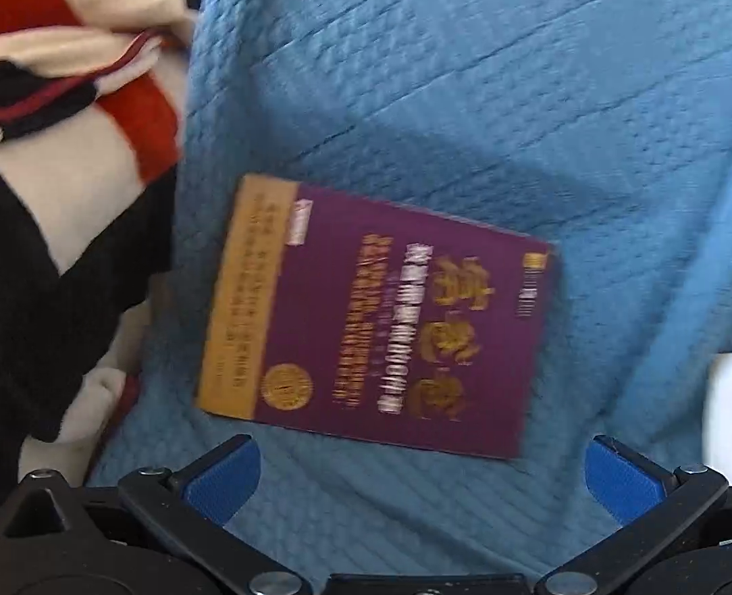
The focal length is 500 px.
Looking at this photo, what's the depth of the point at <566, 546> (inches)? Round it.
The point at <566, 546> sits about 11 inches away.
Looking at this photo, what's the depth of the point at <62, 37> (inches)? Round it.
The point at <62, 37> sits about 11 inches away.
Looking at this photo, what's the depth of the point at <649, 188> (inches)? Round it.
The point at <649, 188> sits about 11 inches away.
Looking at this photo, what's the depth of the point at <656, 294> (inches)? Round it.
The point at <656, 294> sits about 13 inches away.
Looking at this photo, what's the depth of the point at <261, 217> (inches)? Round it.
The point at <261, 217> sits about 12 inches away.
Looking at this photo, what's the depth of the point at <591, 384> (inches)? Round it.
The point at <591, 384> sits about 14 inches away.
